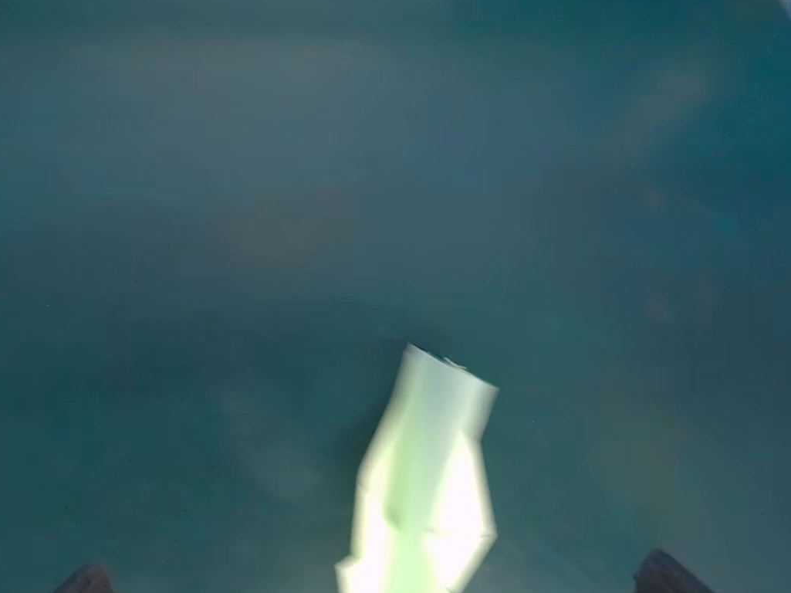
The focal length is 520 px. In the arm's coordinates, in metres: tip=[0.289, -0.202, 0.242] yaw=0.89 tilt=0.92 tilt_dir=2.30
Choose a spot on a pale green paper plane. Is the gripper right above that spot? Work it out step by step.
Pale green paper plane: at (421, 515)
Where the gripper would land: (283, 537)
Error right in the picture ~ 0.083 m
Error up in the picture ~ 0.010 m
Picture right, in the arm's axes = (cos(yaw), sin(yaw)) = (cos(0.89), sin(0.89)) = (0.629, 0.777)
Picture up, in the arm's axes = (-sin(yaw), cos(yaw)) = (-0.777, 0.629)
Move = error right * picture right + error up * picture up = 0.083 * (0.629, 0.777) + 0.010 * (-0.777, 0.629) = (0.044, 0.071) m
Goal = tip + move = (0.289, -0.202) + (0.044, 0.071) = (0.333, -0.131) m
Distance to move = sqrt(0.044**2 + 0.071**2) = 0.084 m
Lined up (within 0.02 m)? 0.084 >= 0.02, so no
